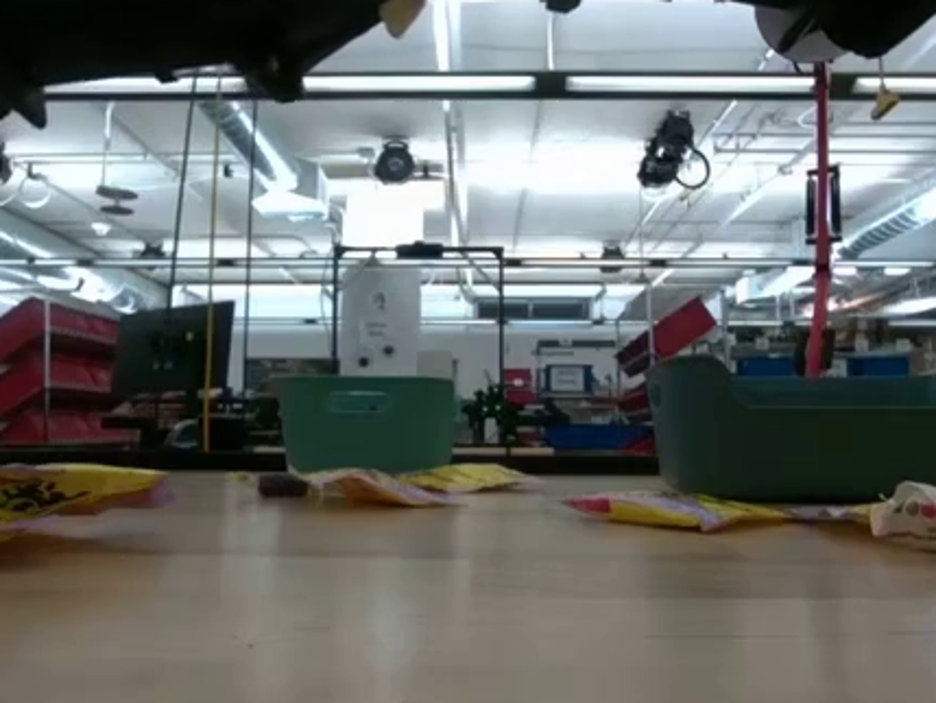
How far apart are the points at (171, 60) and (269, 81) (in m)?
0.074
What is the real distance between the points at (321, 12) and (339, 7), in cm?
1.0
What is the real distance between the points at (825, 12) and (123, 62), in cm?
35.0
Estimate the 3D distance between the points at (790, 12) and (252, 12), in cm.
26.2
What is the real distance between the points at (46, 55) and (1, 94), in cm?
2.9
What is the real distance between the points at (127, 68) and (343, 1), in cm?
11.7
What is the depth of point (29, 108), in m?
0.357
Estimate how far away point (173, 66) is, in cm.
37.2
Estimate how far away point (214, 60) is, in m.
0.371
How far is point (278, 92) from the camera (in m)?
0.440
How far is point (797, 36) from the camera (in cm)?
35.7
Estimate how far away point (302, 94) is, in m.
0.453
